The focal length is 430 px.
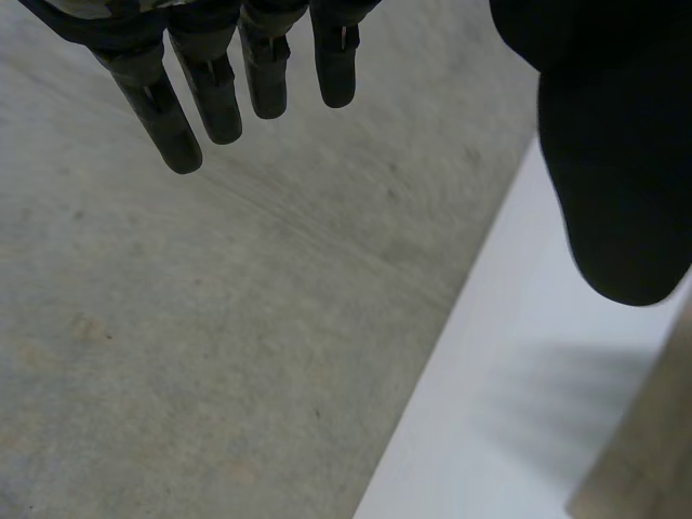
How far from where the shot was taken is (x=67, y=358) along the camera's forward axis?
19.98 inches

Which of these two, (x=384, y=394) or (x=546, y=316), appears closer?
(x=546, y=316)

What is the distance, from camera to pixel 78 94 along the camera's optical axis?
551 mm

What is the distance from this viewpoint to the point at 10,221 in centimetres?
51.7

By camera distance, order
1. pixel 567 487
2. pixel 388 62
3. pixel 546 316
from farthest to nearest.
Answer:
pixel 388 62 → pixel 546 316 → pixel 567 487

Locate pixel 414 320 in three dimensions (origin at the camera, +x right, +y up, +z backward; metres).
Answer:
(0.092, -0.078, -0.578)

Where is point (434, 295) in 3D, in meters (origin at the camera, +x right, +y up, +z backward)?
(0.120, -0.045, -0.586)

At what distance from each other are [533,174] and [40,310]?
2.121 ft

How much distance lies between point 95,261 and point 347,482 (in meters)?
0.422

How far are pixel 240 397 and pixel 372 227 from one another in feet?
0.921

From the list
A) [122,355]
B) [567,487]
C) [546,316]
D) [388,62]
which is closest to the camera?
[567,487]

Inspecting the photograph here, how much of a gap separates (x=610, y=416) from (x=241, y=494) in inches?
17.37

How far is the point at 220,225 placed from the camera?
0.556 m

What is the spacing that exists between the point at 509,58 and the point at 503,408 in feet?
1.807

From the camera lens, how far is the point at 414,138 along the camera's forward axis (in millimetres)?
614

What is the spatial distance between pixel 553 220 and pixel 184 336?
448 mm

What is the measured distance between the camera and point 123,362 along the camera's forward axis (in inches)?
20.33

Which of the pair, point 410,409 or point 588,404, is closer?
point 588,404

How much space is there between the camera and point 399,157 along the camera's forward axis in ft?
1.989

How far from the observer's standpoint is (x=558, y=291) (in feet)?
1.160

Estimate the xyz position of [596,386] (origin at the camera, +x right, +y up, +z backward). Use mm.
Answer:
(153, -76, -258)

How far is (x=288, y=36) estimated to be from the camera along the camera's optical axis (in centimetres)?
60.7

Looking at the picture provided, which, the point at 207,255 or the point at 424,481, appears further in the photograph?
the point at 207,255
